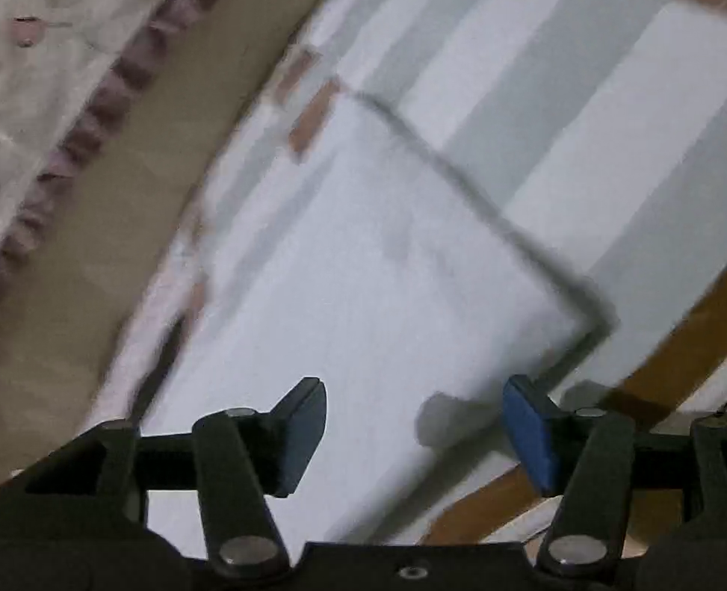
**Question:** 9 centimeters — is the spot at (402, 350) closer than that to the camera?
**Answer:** No

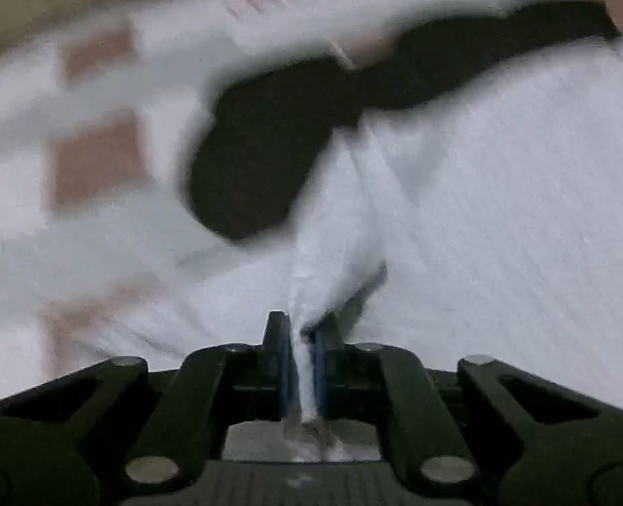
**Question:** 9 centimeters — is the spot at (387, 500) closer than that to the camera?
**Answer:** Yes

